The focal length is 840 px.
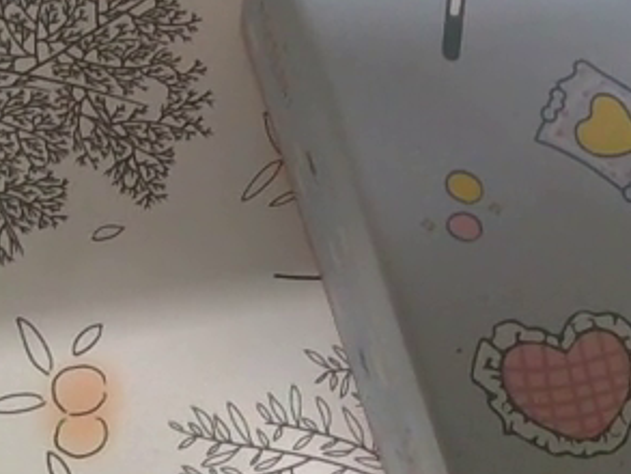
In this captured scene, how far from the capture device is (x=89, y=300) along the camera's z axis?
0.16 meters

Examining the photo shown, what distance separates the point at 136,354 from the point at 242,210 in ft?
0.11

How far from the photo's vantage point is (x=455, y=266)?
0.09 meters

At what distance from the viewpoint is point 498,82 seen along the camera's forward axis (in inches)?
3.53

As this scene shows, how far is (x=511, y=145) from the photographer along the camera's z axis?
0.09 metres

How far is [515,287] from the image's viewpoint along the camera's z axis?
0.09 meters

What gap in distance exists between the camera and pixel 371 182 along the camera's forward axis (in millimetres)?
88

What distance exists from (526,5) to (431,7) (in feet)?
0.04

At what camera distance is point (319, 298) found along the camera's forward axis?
0.528 ft

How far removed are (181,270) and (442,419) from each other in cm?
8.2

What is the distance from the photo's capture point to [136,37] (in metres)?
0.16

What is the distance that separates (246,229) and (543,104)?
81 mm

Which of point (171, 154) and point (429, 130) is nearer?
point (429, 130)

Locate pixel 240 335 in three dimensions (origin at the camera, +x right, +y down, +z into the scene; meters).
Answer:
(-0.014, 0.018, 0.159)

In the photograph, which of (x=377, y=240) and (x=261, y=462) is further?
(x=261, y=462)

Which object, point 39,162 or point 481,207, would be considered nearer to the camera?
point 481,207

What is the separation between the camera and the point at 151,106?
0.16 m

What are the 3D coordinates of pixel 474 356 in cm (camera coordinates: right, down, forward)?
(1.7, 1.3, 8.8)

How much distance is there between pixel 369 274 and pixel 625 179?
0.099ft

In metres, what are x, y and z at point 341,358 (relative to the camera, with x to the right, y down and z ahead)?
(0.005, 0.023, 0.161)

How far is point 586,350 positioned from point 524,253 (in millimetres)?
13
